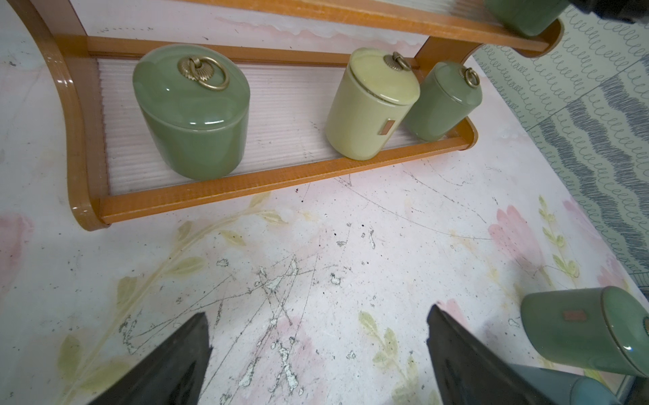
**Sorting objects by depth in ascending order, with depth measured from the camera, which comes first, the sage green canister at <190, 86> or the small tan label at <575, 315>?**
the sage green canister

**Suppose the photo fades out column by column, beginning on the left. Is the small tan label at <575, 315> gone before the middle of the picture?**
no

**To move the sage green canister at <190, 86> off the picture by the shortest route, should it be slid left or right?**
left

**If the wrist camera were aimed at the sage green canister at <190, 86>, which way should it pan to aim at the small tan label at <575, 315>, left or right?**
right

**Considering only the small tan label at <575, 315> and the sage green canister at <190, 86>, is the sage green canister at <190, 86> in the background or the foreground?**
the foreground

